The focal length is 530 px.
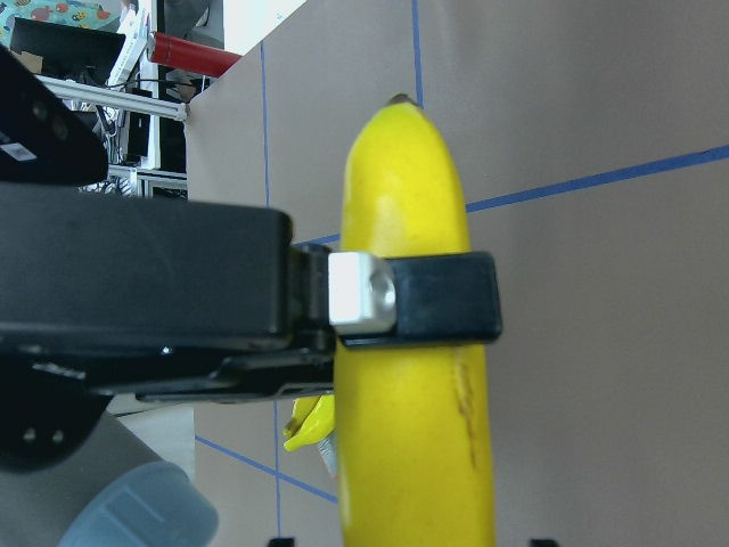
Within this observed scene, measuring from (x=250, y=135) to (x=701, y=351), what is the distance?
2.785 ft

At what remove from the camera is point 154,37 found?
1111mm

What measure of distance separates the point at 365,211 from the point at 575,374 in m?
0.429

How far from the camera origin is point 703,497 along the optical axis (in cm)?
41.3

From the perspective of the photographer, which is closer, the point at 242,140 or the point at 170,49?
the point at 242,140

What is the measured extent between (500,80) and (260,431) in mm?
750

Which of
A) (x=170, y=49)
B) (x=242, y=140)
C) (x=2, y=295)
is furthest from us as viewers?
(x=170, y=49)

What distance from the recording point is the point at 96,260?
0.091 meters

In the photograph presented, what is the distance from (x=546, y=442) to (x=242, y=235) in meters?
0.504

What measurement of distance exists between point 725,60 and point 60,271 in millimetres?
481

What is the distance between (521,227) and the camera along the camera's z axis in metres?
0.546

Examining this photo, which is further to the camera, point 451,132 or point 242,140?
point 242,140

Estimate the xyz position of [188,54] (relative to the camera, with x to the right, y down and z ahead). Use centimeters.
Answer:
(-38.8, -47.8, 115.4)

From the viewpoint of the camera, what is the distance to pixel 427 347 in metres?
0.118

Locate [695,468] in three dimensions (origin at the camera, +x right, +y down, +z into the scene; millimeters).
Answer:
(264, 158, 417)

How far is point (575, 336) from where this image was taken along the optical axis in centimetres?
49.8

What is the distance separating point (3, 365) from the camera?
0.390ft

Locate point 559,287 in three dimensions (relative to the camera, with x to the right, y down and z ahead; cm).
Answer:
(19.0, 1.6, 51.1)

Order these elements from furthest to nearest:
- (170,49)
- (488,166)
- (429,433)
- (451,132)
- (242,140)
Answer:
(170,49), (242,140), (451,132), (488,166), (429,433)

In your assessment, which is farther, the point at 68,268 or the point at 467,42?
the point at 467,42

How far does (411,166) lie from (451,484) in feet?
0.254

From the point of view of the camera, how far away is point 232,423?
42.91 inches

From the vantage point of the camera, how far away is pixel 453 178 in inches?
5.57
